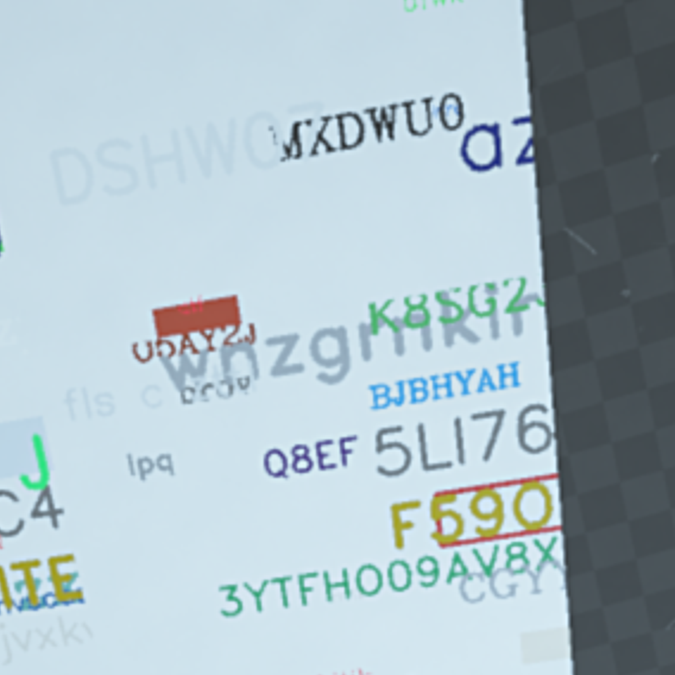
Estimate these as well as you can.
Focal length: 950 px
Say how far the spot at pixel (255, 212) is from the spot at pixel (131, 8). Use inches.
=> 2.0
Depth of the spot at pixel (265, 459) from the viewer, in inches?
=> 9.0
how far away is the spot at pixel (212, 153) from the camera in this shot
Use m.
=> 0.217
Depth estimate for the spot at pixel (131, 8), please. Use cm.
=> 21.1
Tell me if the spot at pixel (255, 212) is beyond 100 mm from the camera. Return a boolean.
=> true
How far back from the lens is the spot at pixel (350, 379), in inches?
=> 9.0
